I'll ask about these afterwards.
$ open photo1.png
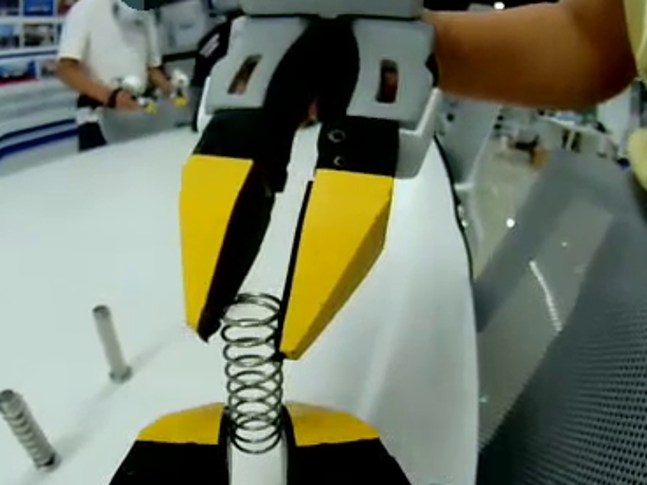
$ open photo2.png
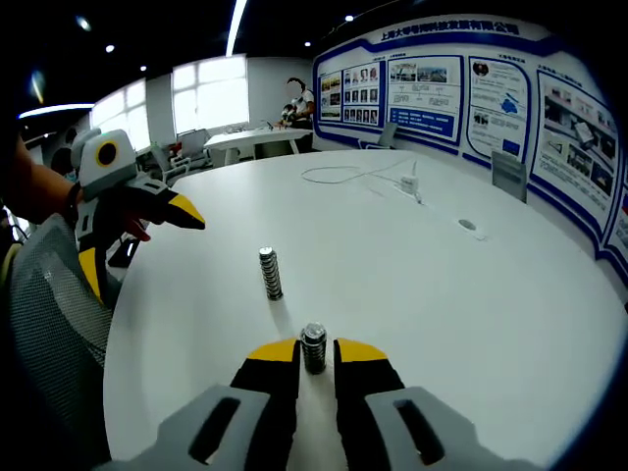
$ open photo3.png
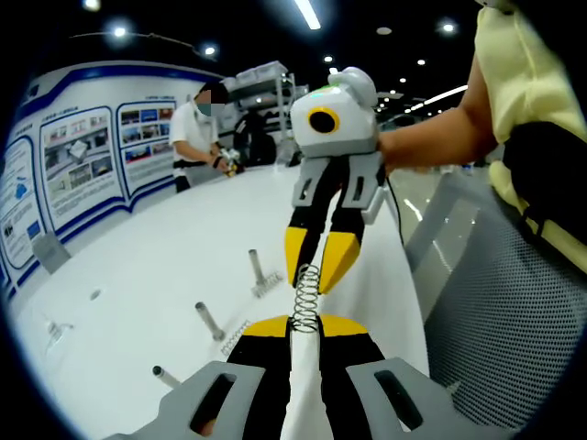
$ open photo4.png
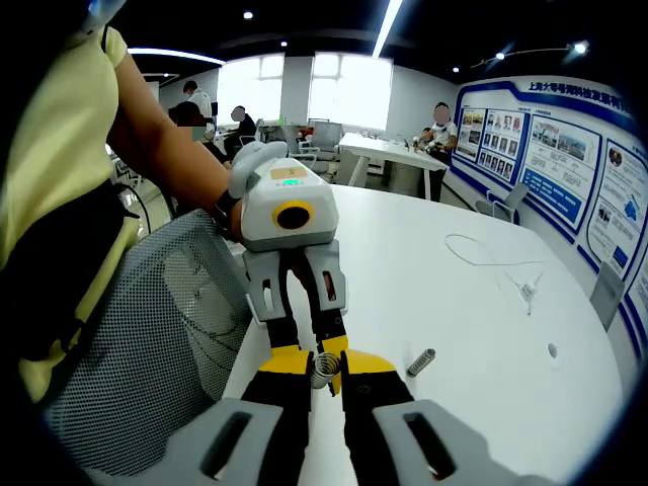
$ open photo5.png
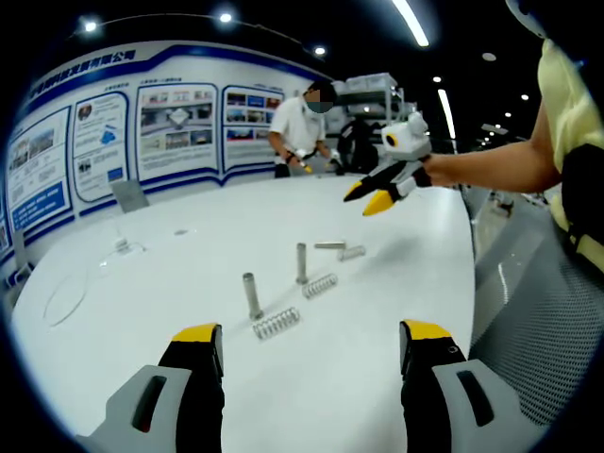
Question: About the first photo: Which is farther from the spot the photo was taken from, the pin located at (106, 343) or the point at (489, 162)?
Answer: The point at (489, 162), I'd say.

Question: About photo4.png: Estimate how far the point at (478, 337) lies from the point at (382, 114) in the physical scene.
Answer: ~4616 millimetres

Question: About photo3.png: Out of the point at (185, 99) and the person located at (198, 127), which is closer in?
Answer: The nearer one is the person located at (198, 127).

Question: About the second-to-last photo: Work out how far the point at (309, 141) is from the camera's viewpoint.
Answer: Roughly 2985 millimetres from the viewpoint.

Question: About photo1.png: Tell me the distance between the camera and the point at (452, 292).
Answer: That's 352 millimetres.

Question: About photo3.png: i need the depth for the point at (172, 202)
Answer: The camera is 890 millimetres from the point at (172, 202).

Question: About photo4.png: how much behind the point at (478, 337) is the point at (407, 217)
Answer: 346 millimetres behind.

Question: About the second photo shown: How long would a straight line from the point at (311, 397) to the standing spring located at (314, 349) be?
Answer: Estimated: 50 millimetres.

